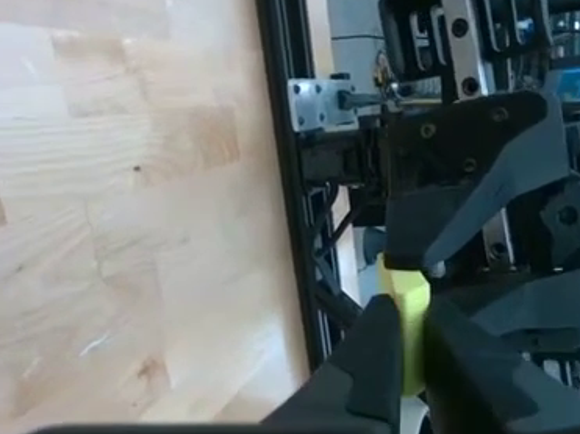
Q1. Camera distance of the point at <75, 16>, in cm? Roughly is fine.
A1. About 31cm.

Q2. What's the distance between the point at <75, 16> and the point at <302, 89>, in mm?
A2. About 242mm.

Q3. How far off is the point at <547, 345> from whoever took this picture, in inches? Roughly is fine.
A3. About 6in.

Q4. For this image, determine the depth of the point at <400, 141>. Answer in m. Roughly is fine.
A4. About 0.18m.

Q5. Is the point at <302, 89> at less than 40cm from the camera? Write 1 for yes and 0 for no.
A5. 0

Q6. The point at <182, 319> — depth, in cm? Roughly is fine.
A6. About 38cm.

